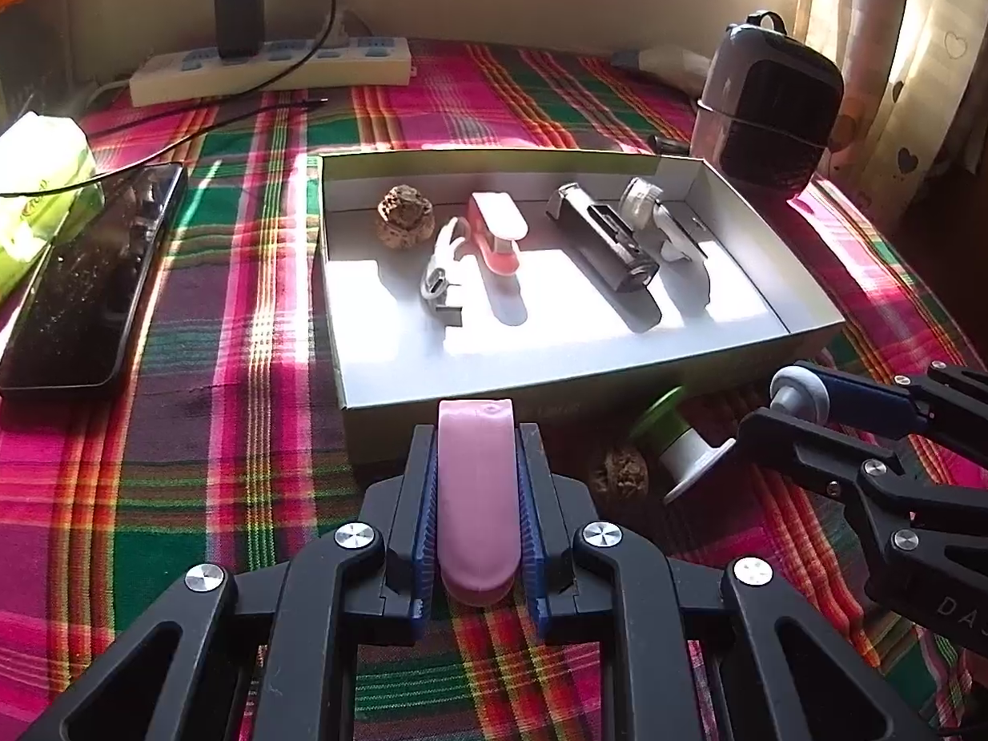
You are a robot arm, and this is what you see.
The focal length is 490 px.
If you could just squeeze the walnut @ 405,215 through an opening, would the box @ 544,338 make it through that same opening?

no

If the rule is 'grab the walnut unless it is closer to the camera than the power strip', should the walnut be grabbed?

no

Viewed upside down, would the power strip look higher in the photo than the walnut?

no

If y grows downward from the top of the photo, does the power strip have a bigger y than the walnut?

no

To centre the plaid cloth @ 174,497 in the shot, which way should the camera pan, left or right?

left

